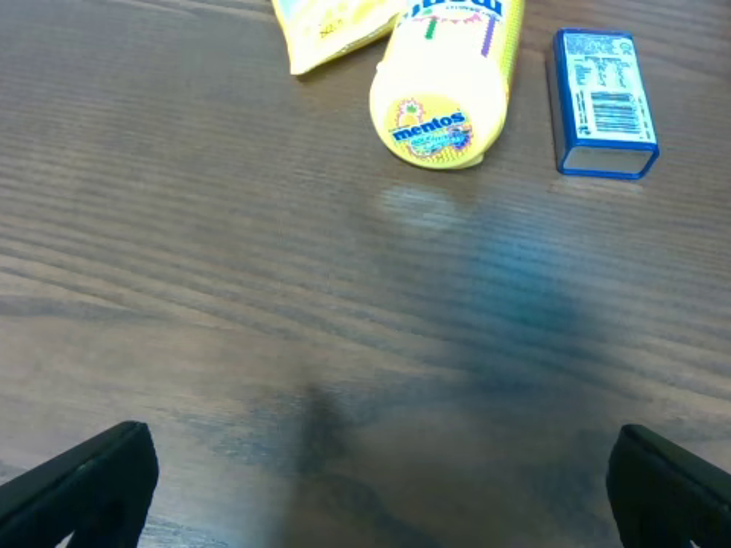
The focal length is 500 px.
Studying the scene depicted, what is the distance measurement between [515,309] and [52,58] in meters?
0.273

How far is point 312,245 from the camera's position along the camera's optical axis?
210 millimetres

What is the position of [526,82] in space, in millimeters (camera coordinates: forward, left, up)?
(255, -84, 100)

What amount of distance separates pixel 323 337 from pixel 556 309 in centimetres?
9.3

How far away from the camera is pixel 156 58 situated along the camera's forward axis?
0.877 feet

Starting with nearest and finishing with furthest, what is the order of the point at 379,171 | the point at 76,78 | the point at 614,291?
the point at 614,291 → the point at 379,171 → the point at 76,78

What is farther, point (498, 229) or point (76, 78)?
point (76, 78)

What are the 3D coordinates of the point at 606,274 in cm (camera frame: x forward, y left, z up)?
(20.1, -10.0, 0.0)

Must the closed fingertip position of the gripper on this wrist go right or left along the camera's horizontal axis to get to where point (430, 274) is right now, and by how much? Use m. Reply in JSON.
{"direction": "right", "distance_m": 0.025}

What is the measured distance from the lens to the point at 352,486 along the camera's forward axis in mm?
165

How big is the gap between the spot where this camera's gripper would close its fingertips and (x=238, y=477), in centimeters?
9.2

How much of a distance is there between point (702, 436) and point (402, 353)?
110mm

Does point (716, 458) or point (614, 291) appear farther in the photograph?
point (614, 291)

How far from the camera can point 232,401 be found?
18.0cm

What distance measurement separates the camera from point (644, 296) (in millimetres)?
197

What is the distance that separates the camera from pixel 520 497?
0.534 ft

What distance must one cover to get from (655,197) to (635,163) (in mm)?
19

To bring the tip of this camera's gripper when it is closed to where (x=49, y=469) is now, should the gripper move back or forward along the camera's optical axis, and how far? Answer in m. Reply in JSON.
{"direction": "back", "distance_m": 0.023}

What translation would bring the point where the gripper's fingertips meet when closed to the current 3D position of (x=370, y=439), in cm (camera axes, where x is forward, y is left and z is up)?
(7.7, 0.0, -2.4)

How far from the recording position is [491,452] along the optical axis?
169mm

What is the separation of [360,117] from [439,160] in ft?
0.183

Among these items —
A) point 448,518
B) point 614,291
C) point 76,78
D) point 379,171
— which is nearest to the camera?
point 448,518

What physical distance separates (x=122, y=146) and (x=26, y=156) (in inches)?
1.77

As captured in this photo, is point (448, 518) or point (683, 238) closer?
point (448, 518)

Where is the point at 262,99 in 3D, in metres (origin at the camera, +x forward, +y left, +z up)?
(0.251, 0.052, 0.088)

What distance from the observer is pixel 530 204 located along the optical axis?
0.218m

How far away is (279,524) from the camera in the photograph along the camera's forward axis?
161 mm
